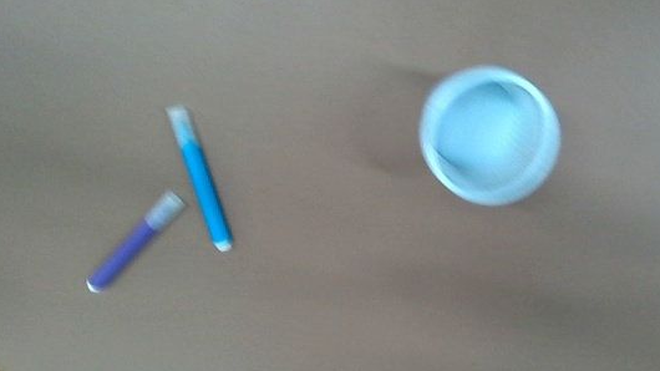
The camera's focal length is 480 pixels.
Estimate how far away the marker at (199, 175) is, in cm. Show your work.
Actual size ~ 13.8 cm
Opposite edges: (175, 106), (226, 250)
Size in the image = sqrt((226 - 175)**2 + (250 - 106)**2) = 153 px
Depth = focal length * actual size / size in the image = 480 * 13.8 / 153 = 43.3 cm
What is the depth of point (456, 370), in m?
0.501
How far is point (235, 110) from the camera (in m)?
0.421
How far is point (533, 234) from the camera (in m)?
0.454
